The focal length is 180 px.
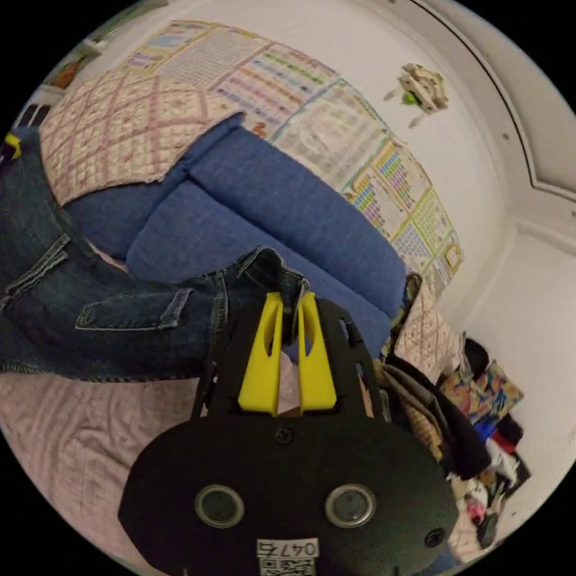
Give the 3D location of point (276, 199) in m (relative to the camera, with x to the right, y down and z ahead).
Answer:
(-0.045, -0.339, 0.666)

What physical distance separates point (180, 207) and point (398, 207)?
1498mm

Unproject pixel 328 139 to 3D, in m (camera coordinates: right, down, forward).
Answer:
(0.259, -0.996, 0.985)

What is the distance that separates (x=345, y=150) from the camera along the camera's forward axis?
1.028 metres

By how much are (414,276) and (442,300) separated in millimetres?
1328

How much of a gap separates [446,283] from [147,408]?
2.688 metres

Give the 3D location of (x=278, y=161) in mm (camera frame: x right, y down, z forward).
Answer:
(-44, -535, 676)

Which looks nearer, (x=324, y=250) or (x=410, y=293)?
(x=324, y=250)

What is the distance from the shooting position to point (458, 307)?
199.3 cm

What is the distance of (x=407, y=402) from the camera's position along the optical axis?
0.321 meters

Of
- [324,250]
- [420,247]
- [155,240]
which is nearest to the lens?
[155,240]

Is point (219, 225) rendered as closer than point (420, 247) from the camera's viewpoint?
Yes

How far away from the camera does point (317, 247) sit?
0.753 meters

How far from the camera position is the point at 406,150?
3.406 feet

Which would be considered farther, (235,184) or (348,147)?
(348,147)

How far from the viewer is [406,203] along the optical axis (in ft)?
4.092

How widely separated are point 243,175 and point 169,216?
1.021 ft

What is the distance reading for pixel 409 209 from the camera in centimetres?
127.2

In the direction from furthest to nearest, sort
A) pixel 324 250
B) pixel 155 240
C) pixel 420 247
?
pixel 420 247 → pixel 324 250 → pixel 155 240

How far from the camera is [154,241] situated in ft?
1.716

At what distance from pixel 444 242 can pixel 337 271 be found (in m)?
1.606

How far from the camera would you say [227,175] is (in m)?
0.606

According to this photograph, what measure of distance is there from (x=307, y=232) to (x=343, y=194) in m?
0.693
